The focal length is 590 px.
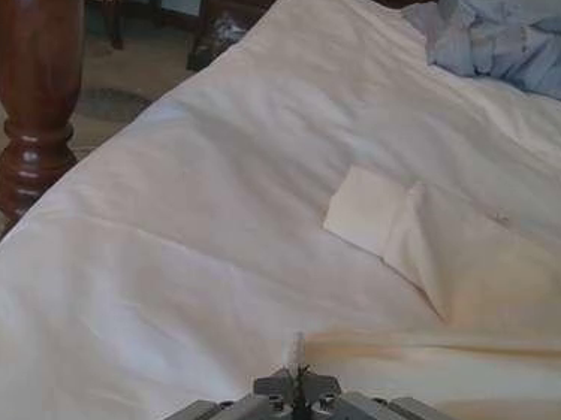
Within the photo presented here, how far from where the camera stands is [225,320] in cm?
31.8

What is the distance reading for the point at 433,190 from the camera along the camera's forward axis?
1.446 ft

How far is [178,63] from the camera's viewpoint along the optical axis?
117.68 inches

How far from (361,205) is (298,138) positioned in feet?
0.668

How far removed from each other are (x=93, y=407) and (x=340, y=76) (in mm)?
650

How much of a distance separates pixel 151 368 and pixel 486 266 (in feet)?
0.845

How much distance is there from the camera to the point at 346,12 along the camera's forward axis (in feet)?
4.411

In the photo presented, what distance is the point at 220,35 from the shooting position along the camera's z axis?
3088mm

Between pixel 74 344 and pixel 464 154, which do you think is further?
pixel 464 154

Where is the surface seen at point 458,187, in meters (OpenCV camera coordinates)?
(0.173, -0.021, 0.585)

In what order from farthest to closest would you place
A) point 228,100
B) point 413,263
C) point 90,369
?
point 228,100
point 413,263
point 90,369

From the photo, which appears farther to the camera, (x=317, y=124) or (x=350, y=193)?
(x=317, y=124)

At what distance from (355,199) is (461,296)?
0.328ft

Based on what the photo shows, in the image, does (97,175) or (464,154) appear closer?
(97,175)

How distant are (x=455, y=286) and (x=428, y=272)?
0.023 m

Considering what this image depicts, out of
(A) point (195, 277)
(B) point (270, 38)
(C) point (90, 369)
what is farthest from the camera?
(B) point (270, 38)

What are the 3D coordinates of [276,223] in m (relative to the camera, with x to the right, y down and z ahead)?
(-0.004, 0.010, 0.430)

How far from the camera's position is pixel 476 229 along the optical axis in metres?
0.451

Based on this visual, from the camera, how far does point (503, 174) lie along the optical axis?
24.87 inches

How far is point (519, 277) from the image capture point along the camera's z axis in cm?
41.1

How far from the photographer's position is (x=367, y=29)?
1.229 m

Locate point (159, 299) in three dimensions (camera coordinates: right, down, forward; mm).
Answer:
(-66, 49, 315)

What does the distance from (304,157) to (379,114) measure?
18.0 cm
